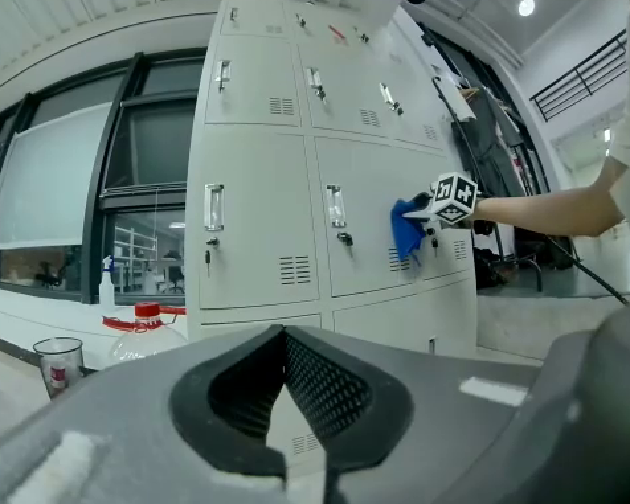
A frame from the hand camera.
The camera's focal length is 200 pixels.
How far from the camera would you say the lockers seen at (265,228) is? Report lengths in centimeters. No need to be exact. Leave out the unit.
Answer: 42
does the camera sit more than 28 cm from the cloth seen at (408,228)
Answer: yes
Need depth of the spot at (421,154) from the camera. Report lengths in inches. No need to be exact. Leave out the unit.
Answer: 24
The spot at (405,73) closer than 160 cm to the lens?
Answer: yes
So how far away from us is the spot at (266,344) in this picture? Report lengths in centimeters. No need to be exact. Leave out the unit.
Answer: 9
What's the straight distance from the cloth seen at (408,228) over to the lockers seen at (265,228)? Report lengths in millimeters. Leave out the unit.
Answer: 367
